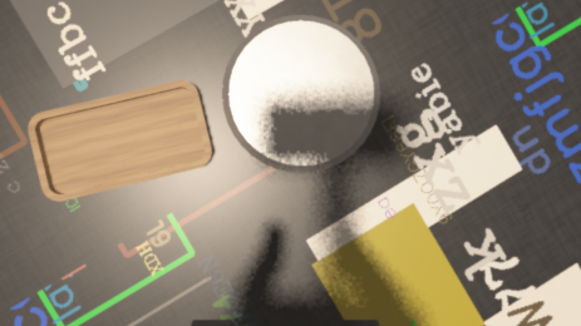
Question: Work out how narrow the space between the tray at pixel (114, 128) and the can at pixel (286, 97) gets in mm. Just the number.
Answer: 12

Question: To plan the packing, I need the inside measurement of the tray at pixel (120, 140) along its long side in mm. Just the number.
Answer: 87

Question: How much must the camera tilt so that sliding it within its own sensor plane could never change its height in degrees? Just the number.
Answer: 4

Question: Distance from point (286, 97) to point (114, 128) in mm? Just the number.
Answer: 102

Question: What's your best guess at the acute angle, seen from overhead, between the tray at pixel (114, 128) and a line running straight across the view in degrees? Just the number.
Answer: 14

